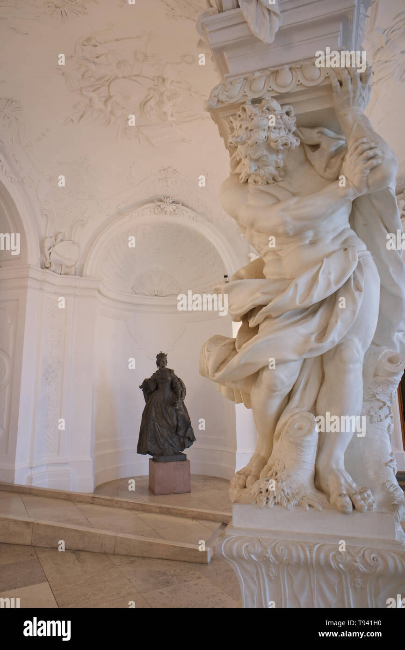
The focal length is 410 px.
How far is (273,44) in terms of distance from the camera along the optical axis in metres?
1.97

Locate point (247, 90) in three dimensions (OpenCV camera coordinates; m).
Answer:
(0.22, -1.12, 1.95)

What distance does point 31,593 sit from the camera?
2.53m

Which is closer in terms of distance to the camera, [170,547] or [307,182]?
[307,182]

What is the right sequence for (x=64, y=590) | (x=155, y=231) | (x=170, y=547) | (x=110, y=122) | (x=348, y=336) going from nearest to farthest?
(x=348, y=336) < (x=64, y=590) < (x=170, y=547) < (x=110, y=122) < (x=155, y=231)

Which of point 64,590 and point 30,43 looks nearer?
point 64,590

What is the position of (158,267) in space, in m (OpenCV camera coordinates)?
(-0.85, -1.12, 7.90)

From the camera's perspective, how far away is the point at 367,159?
1.68 metres

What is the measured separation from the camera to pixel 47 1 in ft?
13.9

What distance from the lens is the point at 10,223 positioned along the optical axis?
6.09 m

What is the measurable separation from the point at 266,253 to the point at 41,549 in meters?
3.18

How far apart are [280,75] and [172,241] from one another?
5.73m

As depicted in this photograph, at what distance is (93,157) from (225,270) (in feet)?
9.07

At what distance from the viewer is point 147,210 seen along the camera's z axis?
22.6 feet

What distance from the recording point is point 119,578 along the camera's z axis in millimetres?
2791

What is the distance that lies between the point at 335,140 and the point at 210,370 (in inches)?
49.9

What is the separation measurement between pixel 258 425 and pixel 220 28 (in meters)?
1.94

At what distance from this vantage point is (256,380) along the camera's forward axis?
1.80 m

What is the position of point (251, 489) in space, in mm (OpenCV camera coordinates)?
(200, 669, 1659)

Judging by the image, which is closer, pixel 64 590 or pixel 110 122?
pixel 64 590

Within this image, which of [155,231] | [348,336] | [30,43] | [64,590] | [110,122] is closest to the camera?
[348,336]

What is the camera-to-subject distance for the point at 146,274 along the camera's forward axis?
7.90m
